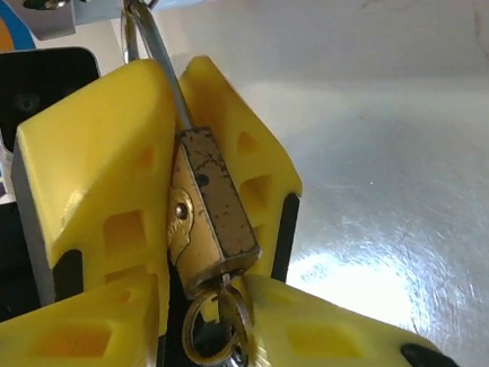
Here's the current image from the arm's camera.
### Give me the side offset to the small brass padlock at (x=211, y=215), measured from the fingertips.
0.2 centimeters to the right, approximately.

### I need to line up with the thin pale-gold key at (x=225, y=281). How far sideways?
Close to 0.5 centimeters to the right.

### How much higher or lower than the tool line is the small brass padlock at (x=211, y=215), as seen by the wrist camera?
Jog 2.5 centimeters up.

